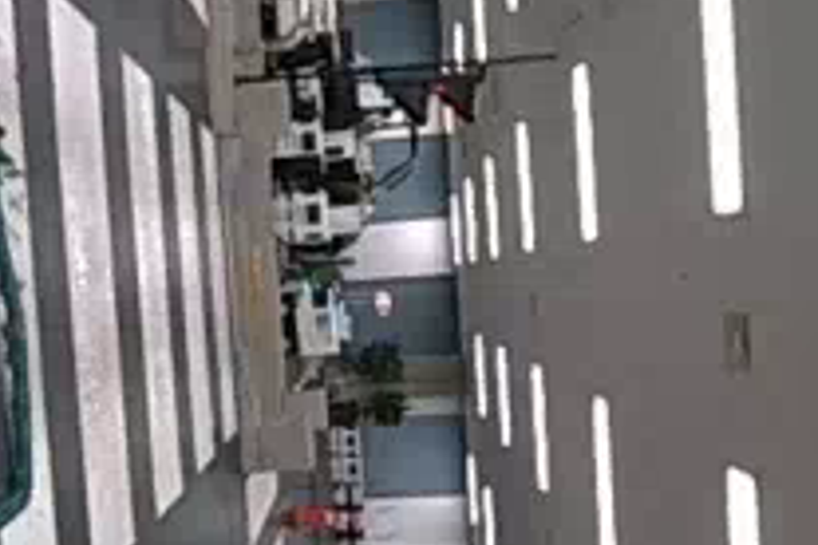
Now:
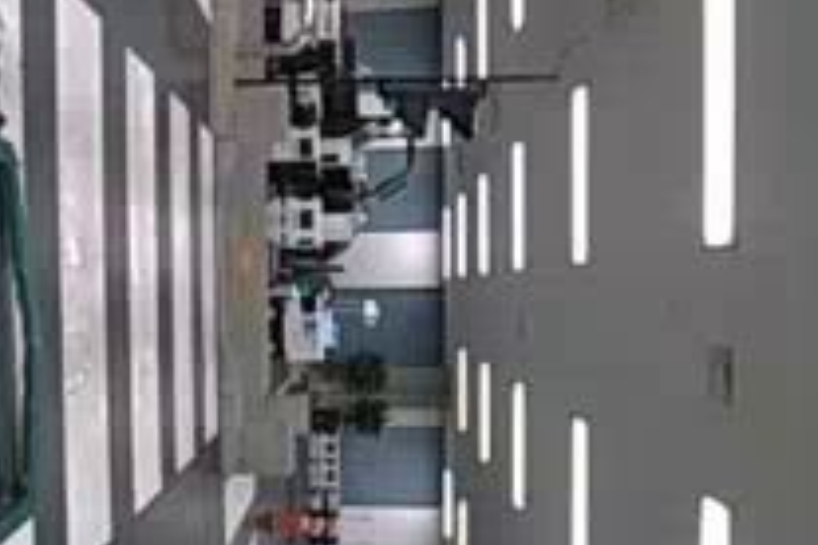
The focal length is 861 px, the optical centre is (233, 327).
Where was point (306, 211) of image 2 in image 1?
[312, 205]
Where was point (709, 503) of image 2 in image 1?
[734, 473]
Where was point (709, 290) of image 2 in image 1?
[722, 258]
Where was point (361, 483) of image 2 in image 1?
[384, 475]
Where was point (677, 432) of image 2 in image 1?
[698, 404]
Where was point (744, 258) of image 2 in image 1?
[756, 225]
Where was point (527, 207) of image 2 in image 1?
[534, 187]
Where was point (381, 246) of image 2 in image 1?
[390, 237]
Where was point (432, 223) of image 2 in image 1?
[441, 210]
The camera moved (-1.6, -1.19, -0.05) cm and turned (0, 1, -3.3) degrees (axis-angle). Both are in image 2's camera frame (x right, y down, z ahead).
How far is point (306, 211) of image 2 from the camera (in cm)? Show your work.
In image 1: (312, 205)
Lens distortion: small
Without the rotation = (312, 205) rotated by (0, -1, 3.3) degrees = (304, 209)
Parallax in x = 304 - 306 = -2 px, too small to triangulate
Estimated depth ≈ 925.8 cm
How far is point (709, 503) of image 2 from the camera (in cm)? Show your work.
In image 1: (734, 473)
Lens distortion: small
Without the rotation = (734, 473) rotated by (0, -1, 3.3) degrees = (705, 499)
Parallax in x = 705 - 709 = -4 px, too small to triangulate
Estimated depth ≈ 394.1 cm
